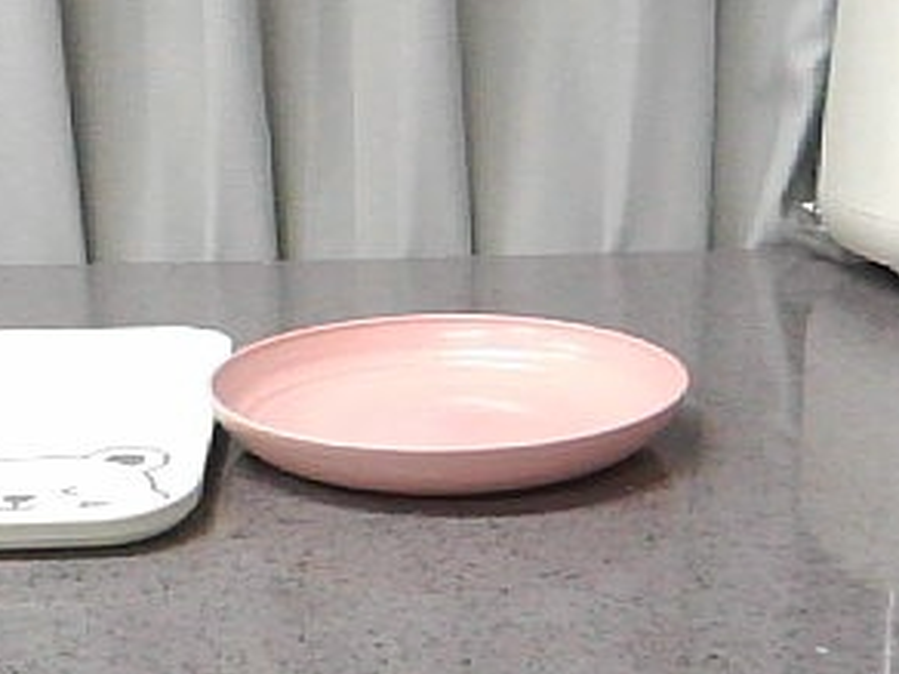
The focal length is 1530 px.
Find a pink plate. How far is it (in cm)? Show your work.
Pixel: (404, 404)
Opposite edges: (217, 404), (675, 404)
Size in pixels = 675 - 217 = 458 px
Actual size ≈ 18.6 cm
Depth = focal length * actual size / size in pixels = 1530 * 18.6 / 458 = 62.1 cm
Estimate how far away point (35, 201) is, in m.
1.001
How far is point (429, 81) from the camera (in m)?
0.972
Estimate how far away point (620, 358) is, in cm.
66.6
